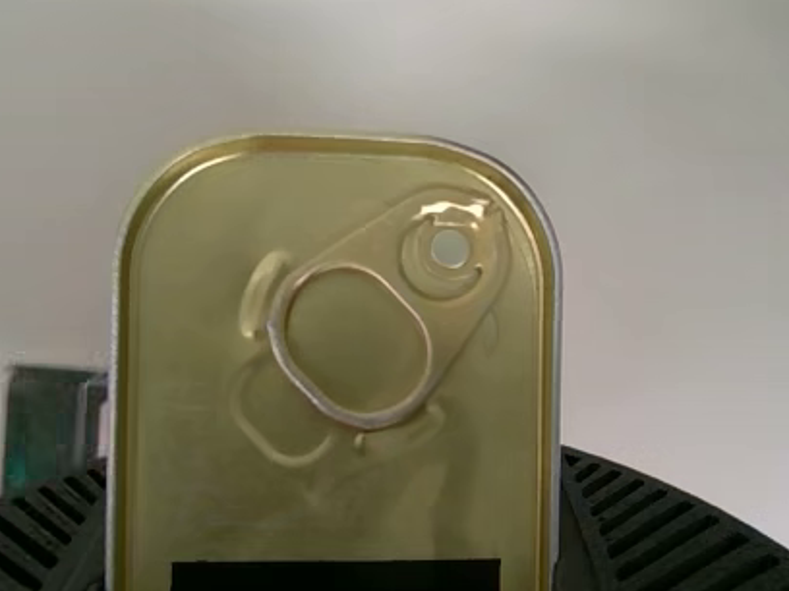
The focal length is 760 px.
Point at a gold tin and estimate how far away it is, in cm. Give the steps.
Pixel: (333, 481)
Endpoints: (110, 504), (555, 510)
Apparent span = √((555 − 110)² + (510 − 504)²) = 445 px
Actual span ≈ 5.5 cm
Distance = focal length × actual span ÷ apparent span = 760 × 5.5 ÷ 445 = 9.4 cm
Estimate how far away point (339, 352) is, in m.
0.09
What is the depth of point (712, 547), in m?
0.09
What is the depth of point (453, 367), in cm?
9.4
